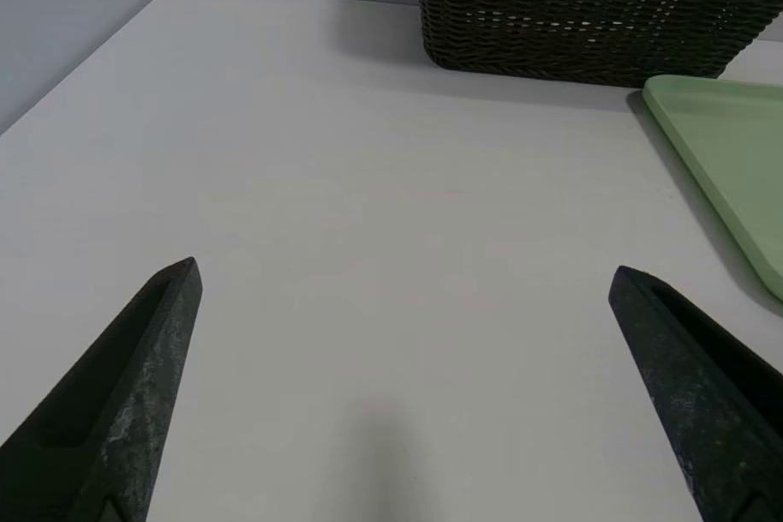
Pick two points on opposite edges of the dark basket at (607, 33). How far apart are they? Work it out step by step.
Actual span ≈ 24.1 cm
Edges: (423, 35), (756, 35)
Span in the image = 756 - 423 = 333 px
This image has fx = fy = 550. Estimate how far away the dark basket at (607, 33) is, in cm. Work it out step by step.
Distance = focal length · actual span / span in the image = 550 · 24.1 / 333 = 39.8 cm
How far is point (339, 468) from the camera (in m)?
0.188
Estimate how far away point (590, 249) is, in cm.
28.6
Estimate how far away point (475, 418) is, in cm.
20.7
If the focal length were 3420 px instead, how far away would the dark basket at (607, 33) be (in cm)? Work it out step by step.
Distance = focal length · actual span / span in the image = 3420 · 24.1 / 333 = 247.5 cm
